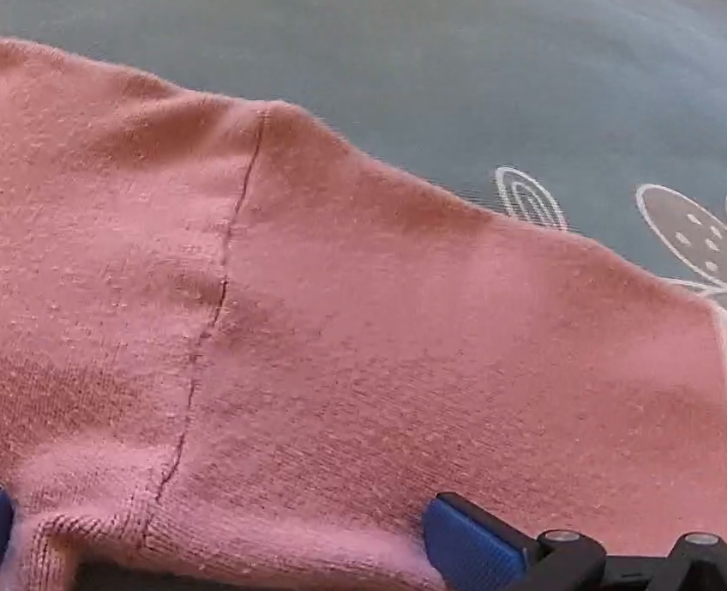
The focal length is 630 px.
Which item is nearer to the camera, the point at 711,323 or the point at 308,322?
the point at 308,322

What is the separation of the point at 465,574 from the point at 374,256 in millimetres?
101

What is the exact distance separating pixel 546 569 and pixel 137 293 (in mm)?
121

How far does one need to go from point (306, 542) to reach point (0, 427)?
0.075 meters

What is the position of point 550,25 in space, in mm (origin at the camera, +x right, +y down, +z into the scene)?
(116, -157, 342)

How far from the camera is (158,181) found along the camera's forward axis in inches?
7.36

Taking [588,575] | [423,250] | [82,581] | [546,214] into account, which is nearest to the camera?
[588,575]

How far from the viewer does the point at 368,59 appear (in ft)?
0.873

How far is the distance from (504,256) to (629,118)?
0.506 ft

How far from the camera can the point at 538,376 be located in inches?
6.99

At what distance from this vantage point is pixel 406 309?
7.04 inches

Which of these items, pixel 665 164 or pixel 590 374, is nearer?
pixel 590 374

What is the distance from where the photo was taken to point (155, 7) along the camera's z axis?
261mm

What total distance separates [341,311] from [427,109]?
0.120m

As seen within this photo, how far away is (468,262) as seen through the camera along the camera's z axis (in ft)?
0.647

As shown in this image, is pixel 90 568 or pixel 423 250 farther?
pixel 423 250

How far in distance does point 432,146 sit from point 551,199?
5.0cm

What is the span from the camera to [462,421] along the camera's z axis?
0.161 m

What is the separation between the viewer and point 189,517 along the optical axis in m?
0.117

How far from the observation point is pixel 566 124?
27.7 centimetres

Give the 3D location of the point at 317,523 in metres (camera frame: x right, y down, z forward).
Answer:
(-0.008, 0.047, 0.127)

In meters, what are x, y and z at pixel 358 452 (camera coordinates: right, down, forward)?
(-0.001, 0.036, 0.146)

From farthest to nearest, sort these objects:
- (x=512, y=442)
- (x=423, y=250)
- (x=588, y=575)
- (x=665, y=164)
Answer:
(x=665, y=164), (x=423, y=250), (x=512, y=442), (x=588, y=575)
